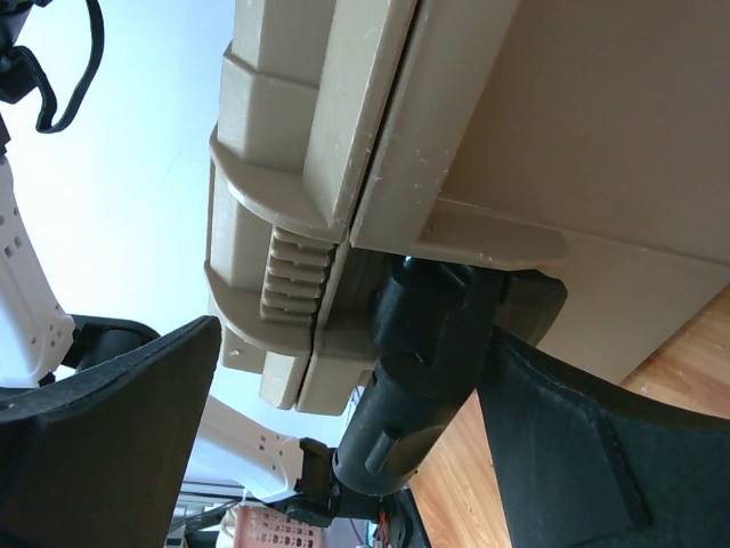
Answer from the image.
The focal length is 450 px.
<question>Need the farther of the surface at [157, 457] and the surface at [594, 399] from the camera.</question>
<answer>the surface at [157, 457]</answer>
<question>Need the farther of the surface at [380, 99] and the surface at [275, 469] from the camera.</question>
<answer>the surface at [275, 469]</answer>
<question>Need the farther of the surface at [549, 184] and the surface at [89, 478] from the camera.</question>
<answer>the surface at [549, 184]</answer>
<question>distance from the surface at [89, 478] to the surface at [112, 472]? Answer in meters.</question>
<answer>0.008 m</answer>
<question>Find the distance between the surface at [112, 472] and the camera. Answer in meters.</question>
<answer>0.088 m</answer>
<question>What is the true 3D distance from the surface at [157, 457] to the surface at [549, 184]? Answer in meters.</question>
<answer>0.137 m</answer>
